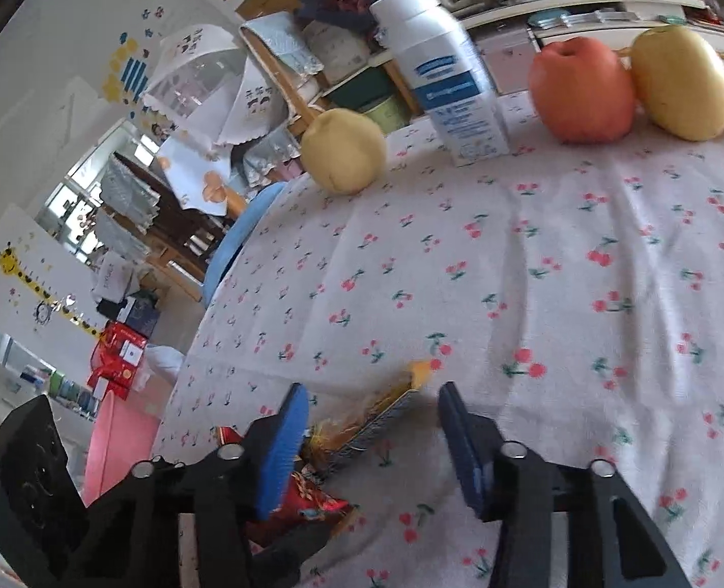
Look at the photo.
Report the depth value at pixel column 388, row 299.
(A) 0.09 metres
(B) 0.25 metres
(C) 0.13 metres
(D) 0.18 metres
(D)

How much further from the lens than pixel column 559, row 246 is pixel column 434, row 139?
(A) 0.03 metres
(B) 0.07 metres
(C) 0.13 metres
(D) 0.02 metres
(C)

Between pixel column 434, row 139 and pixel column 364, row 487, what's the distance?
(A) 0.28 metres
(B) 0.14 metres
(A)

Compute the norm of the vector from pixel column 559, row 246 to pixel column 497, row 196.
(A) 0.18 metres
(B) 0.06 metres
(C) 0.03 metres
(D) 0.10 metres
(B)

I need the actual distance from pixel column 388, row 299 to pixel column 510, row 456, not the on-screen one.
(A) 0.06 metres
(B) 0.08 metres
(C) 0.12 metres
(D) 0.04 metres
(C)

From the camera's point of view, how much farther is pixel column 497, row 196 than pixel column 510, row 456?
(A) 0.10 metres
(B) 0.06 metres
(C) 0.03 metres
(A)

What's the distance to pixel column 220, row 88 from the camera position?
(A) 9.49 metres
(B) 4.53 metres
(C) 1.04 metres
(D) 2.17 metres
(C)

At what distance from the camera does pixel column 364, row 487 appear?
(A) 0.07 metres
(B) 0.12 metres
(B)

